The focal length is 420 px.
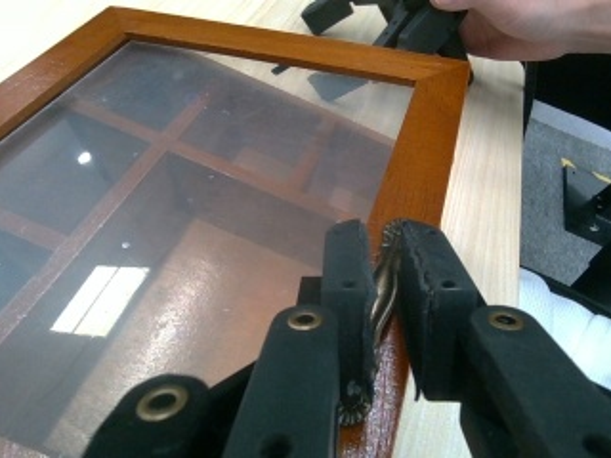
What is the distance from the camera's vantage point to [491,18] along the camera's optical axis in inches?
10.92

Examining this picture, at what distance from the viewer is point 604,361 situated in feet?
1.048

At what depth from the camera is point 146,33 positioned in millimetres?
233

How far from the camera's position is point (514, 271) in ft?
0.900

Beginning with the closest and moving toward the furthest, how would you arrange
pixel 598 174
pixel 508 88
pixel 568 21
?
1. pixel 568 21
2. pixel 508 88
3. pixel 598 174

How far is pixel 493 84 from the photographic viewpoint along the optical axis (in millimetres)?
393

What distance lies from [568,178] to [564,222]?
228mm

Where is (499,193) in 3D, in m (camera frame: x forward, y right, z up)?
(0.312, 0.152, 0.028)

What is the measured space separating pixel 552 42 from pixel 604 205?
140.8 centimetres

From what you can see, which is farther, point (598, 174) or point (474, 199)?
point (598, 174)

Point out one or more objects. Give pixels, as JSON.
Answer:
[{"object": "small silvery metal clasp", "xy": [382, 287]}]

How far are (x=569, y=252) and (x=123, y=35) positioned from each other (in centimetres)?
147.8

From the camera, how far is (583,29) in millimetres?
290

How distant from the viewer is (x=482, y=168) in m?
0.323

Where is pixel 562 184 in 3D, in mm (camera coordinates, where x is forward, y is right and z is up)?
(1502, 985, 172)

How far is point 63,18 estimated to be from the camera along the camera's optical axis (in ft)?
1.036

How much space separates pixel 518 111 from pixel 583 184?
142.7cm

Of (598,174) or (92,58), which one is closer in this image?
(92,58)
